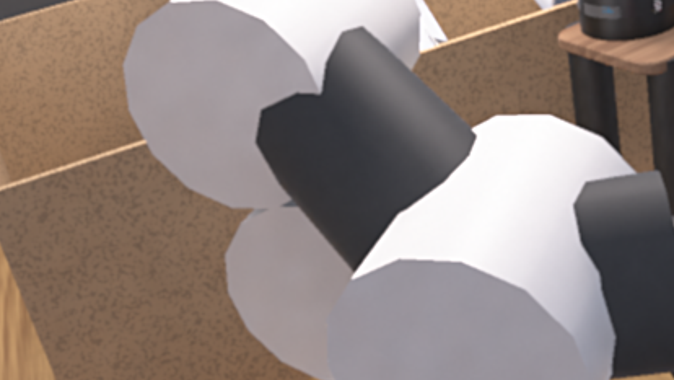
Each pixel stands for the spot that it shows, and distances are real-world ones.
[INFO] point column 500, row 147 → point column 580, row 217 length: 5 cm
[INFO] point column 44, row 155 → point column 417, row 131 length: 72 cm
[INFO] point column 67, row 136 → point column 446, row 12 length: 42 cm
